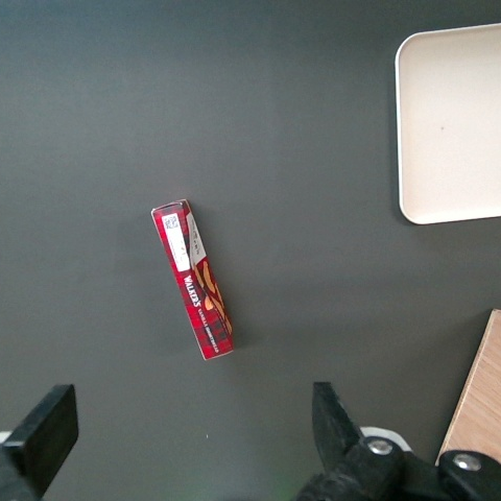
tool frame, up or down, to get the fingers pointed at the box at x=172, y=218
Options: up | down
up
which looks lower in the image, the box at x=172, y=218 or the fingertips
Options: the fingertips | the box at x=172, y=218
the fingertips
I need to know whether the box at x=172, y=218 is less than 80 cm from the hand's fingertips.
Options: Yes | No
Yes
